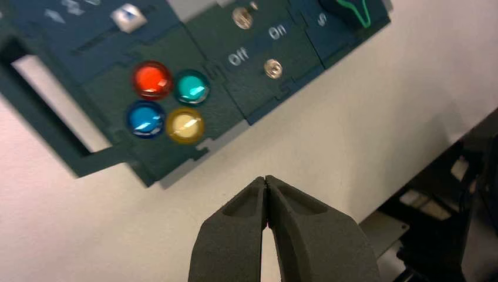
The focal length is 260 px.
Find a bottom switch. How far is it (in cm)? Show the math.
Location: (272, 69)
Opposite edges: (273, 59), (273, 79)
Size in the image = 79 - 59 = 20 px
Real size ≈ 1.9 cm
Depth = focal length × real size / size in the image = 260 × 1.9 / 20 = 24.7 cm
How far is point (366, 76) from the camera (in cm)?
38.0
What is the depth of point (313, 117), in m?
0.363
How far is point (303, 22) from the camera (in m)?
0.250
